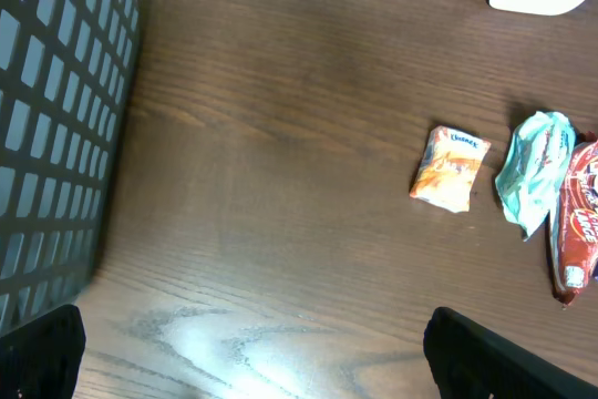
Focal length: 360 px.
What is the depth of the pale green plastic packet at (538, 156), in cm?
34.8
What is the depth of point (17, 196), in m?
0.199
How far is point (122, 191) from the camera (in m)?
0.379
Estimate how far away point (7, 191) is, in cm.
18.9
